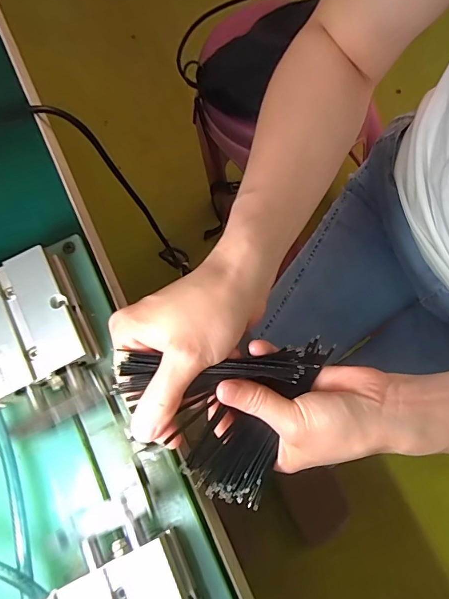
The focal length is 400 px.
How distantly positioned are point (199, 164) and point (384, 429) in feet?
3.729

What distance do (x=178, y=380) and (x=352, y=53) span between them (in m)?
0.245

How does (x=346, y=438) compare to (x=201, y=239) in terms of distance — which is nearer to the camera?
(x=346, y=438)

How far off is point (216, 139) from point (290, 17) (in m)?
0.215

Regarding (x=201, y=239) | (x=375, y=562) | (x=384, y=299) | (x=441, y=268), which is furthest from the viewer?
(x=201, y=239)

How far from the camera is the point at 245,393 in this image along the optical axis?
22.7 cm

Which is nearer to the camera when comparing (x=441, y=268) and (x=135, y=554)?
(x=135, y=554)

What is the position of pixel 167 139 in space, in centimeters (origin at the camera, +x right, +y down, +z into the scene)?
(-13.7, -46.2, 127.9)

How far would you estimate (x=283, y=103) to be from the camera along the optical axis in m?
0.280

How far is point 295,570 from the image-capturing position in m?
0.835

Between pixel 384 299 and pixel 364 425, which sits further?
pixel 384 299

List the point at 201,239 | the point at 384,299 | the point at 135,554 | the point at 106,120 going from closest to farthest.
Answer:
the point at 135,554
the point at 384,299
the point at 201,239
the point at 106,120

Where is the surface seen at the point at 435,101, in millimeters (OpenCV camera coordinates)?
(195, -179, 342)

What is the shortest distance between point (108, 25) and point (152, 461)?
1456 mm

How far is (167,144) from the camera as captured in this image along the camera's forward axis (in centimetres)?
127.5

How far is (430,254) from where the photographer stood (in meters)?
0.360

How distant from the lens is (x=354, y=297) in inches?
17.96

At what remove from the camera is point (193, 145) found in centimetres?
127.2

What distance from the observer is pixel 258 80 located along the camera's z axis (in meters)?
0.626

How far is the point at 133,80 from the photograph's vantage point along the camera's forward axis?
4.324 feet

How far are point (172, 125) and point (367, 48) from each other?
1.107m

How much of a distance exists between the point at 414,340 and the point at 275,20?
0.517 metres

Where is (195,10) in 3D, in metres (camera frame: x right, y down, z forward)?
(-0.086, -1.330, 2.036)
